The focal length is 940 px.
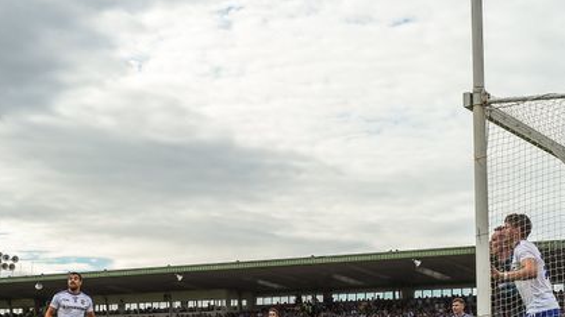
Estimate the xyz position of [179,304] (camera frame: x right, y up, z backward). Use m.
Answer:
(-6.59, -9.29, -60.08)

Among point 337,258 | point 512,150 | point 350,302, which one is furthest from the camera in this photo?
point 350,302

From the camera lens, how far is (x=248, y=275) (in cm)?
5290

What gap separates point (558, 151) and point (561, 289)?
2282 millimetres

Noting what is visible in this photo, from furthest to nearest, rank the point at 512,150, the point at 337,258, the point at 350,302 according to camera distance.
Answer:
the point at 350,302, the point at 337,258, the point at 512,150

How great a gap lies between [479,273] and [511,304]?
1697mm

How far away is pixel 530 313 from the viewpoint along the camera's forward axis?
1153cm

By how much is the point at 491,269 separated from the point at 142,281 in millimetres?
45825

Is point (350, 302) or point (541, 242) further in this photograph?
point (350, 302)

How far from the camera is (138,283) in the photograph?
57.0 metres

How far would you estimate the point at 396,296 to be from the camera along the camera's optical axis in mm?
55455

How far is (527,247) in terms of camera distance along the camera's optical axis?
11321 mm

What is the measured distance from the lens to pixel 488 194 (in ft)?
36.6

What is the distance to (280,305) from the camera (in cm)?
5766

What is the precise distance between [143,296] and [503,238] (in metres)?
52.2

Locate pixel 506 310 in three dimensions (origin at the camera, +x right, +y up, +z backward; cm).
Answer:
(285, -195, -1230)

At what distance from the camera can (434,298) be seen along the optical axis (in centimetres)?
5229

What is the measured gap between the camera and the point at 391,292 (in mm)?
55937

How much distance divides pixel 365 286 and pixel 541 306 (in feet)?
148

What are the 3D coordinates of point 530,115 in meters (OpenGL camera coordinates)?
(3.06, 0.54, -11.86)

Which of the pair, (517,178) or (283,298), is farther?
(283,298)

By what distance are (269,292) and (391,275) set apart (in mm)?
10207
